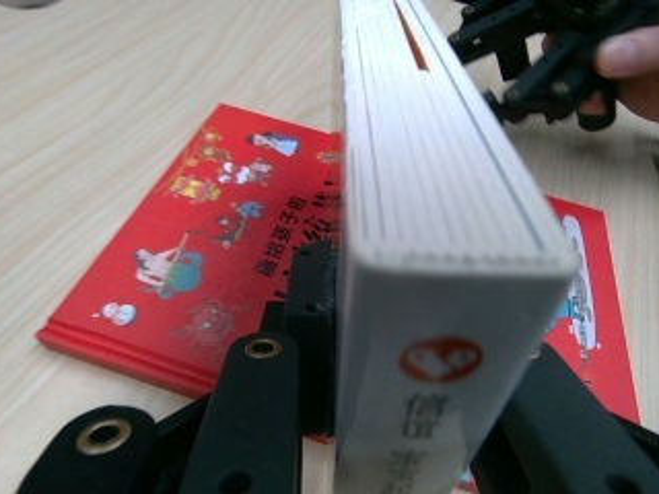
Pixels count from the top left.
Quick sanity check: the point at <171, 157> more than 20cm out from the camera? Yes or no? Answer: Yes.
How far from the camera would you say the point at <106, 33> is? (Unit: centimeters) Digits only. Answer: 34.0
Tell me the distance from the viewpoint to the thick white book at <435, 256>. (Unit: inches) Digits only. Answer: 1.5
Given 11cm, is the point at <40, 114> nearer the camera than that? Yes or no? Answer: No.
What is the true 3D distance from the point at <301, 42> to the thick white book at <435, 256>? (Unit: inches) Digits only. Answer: 14.8
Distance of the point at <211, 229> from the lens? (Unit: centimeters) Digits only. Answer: 22.0
